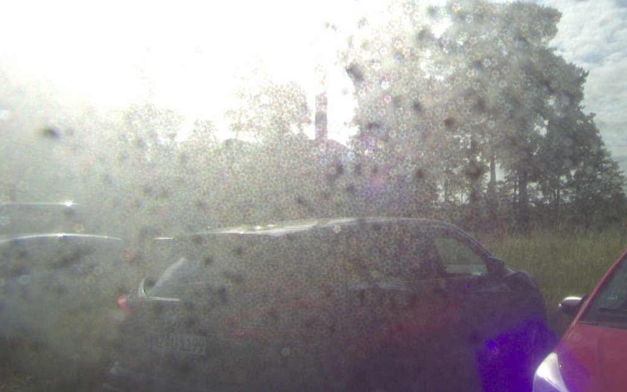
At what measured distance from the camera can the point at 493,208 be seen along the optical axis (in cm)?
5342

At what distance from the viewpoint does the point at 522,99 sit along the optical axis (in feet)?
156

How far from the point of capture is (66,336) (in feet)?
22.9

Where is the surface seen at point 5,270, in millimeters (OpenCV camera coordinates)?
(-4497, 1083, 9980)

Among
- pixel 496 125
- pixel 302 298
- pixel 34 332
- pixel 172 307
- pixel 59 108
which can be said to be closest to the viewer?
pixel 302 298

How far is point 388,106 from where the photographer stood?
5092 centimetres

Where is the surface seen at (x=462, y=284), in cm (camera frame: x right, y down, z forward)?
(115, 66, 453)

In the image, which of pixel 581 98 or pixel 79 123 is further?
pixel 79 123

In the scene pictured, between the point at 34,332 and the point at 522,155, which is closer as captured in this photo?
the point at 34,332

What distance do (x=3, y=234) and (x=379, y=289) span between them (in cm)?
733

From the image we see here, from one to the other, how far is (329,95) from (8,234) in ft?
42.5

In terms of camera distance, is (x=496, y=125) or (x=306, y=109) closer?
(x=496, y=125)

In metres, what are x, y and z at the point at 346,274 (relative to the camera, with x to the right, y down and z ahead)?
(0.20, 0.45, 3.63)

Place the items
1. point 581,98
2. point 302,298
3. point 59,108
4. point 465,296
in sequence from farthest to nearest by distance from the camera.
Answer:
point 59,108 → point 581,98 → point 465,296 → point 302,298

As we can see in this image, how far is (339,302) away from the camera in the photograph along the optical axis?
3.42m

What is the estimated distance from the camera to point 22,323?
8.60 metres

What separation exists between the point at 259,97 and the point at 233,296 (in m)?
69.5

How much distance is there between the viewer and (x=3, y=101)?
34048 millimetres

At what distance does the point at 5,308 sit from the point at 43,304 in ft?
1.49

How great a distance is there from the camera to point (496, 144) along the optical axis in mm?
46666

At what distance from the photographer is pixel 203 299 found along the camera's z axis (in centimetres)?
350

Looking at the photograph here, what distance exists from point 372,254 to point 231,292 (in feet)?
3.06

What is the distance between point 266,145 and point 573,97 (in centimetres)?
3969
